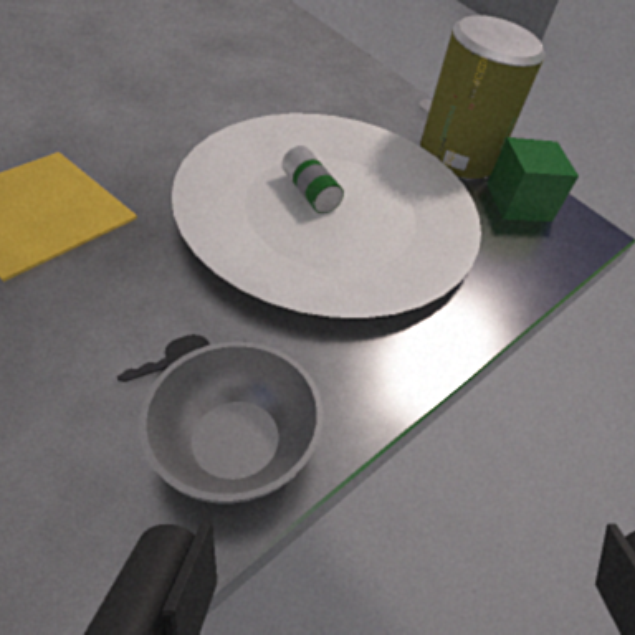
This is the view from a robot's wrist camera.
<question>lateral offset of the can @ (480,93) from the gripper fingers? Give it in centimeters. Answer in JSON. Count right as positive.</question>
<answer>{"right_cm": 7.7}</answer>
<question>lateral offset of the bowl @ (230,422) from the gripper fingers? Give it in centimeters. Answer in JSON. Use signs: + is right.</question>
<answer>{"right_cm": -8.1}</answer>
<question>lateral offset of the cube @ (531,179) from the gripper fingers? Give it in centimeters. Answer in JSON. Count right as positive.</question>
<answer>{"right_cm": 11.9}</answer>
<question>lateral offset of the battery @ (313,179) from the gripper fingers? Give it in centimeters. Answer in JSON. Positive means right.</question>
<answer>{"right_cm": -4.8}</answer>
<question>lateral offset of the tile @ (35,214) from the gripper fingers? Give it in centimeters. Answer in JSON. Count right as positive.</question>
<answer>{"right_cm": -22.4}</answer>
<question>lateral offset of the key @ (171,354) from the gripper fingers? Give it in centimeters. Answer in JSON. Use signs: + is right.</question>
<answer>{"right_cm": -12.0}</answer>
